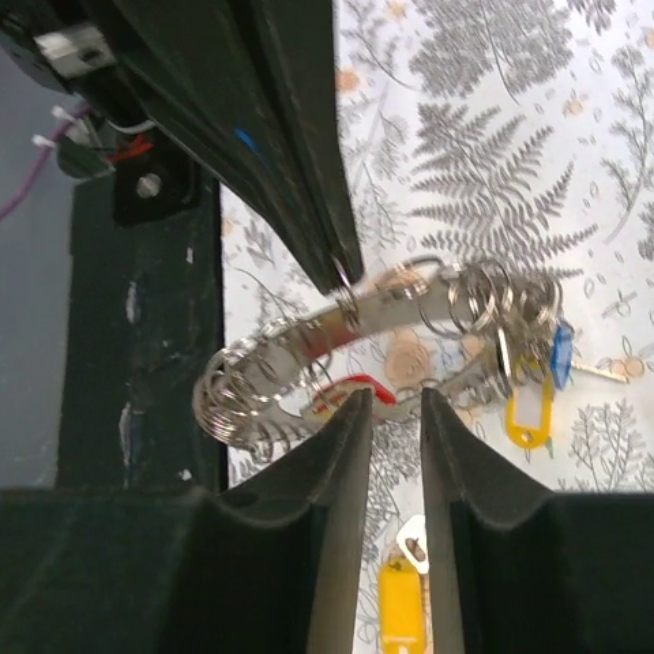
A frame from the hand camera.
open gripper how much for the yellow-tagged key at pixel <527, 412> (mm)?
About 22 mm.
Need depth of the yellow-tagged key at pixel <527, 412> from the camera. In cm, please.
About 27.6 cm.
